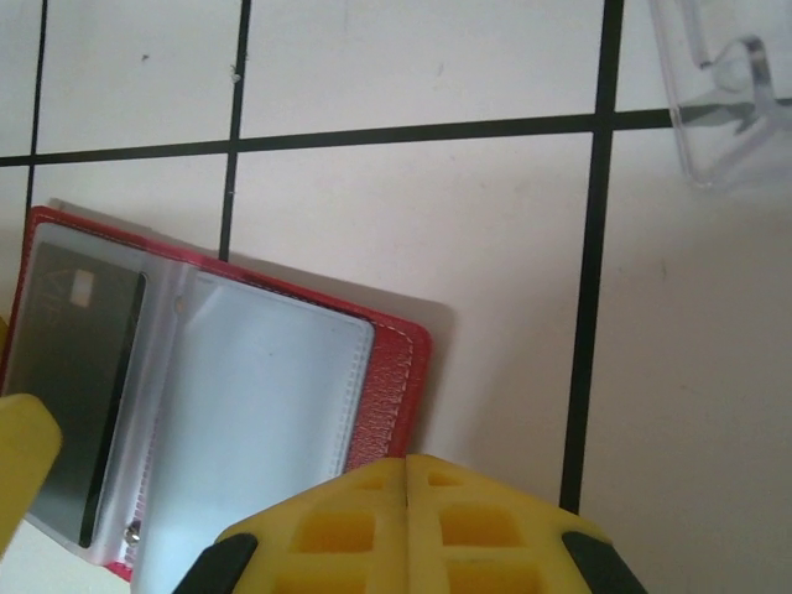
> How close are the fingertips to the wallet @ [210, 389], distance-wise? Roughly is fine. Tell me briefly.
69 mm.
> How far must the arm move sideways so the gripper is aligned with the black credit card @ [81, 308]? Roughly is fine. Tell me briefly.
Roughly 101 mm left.
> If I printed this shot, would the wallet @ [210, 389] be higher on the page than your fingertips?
Yes.
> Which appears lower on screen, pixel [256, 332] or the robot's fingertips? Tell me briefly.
The robot's fingertips are lower in the photo.
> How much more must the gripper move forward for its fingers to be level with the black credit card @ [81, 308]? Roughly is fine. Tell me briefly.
67 mm.
